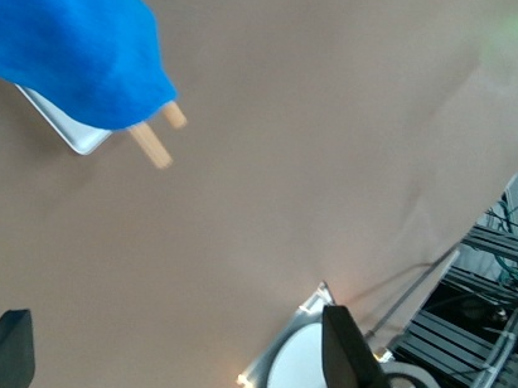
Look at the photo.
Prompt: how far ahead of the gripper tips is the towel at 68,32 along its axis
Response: 170 millimeters

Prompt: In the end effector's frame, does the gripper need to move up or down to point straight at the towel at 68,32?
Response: up

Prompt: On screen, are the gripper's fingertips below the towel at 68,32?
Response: yes

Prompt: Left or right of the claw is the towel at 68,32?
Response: left

